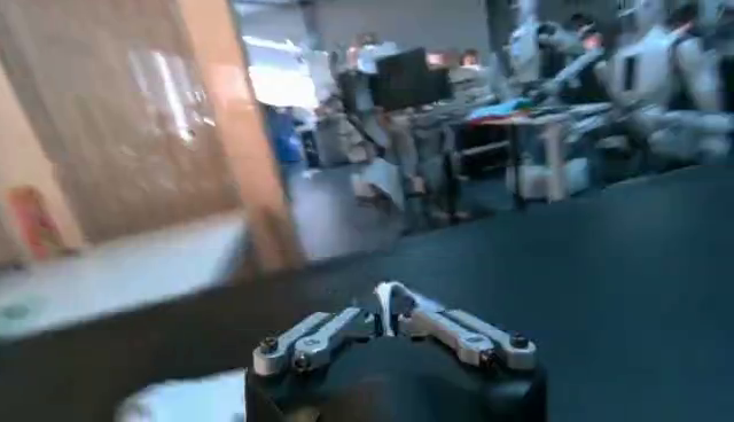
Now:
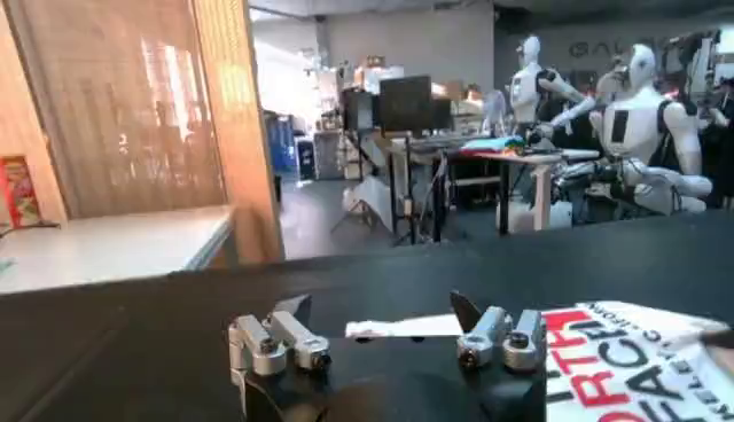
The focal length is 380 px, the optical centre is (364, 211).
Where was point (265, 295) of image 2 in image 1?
[288, 303]
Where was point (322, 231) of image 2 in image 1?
[335, 220]
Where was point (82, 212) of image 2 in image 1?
[98, 235]
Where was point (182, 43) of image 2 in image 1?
[171, 48]
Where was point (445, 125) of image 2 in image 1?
[445, 95]
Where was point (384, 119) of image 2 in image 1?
[384, 98]
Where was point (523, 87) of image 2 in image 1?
[523, 46]
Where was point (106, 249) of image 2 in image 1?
[126, 268]
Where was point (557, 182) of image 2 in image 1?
[569, 141]
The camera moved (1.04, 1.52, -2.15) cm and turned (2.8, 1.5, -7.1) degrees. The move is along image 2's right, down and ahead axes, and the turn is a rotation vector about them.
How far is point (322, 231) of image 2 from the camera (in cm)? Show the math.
Match in image 1: (335, 220)
Lens distortion: small
With the camera's turn undone = (335, 220) rotated by (-2.8, -1.5, 7.1) degrees = (323, 234)
Parallax in y = 234 - 231 = 3 px, too small to triangulate
Depth by eye ≈ 385.2 cm
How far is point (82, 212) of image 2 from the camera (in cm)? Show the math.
Match in image 1: (98, 235)
Lens distortion: small
With the camera's turn undone = (98, 235) rotated by (-2.8, -1.5, 7.1) degrees = (80, 220)
Parallax in y = 220 - 212 = 8 px, too small to triangulate
Depth by eye ≈ 128.9 cm
